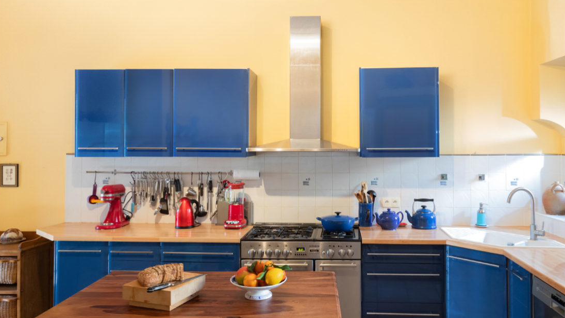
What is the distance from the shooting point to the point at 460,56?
3746mm

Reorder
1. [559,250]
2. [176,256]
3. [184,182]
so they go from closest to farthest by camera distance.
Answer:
[559,250]
[176,256]
[184,182]

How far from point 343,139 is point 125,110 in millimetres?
1819

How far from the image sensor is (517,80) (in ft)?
12.0

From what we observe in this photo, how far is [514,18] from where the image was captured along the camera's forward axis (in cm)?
369

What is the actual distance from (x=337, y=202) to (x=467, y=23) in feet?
6.31

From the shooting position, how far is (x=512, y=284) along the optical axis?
2.60 m

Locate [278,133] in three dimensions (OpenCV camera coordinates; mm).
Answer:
(-28, -226, 3933)

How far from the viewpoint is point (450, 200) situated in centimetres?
370

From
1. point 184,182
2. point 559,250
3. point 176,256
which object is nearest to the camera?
point 559,250

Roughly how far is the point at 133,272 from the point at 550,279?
2171mm

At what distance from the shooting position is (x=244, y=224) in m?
3.72

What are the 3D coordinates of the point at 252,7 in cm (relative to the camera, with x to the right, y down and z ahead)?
(-26, -134, 400)

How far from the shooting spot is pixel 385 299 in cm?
312

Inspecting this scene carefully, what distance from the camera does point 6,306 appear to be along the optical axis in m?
3.58

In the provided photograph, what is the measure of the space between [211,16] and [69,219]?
2.23 m

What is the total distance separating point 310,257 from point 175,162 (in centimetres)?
158

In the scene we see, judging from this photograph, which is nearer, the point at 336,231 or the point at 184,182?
the point at 336,231

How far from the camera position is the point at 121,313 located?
68.8 inches

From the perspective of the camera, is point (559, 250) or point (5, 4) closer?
point (559, 250)

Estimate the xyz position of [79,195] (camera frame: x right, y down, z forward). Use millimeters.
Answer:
(-1810, 330, 4117)

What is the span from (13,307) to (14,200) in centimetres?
105

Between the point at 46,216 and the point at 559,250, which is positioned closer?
the point at 559,250
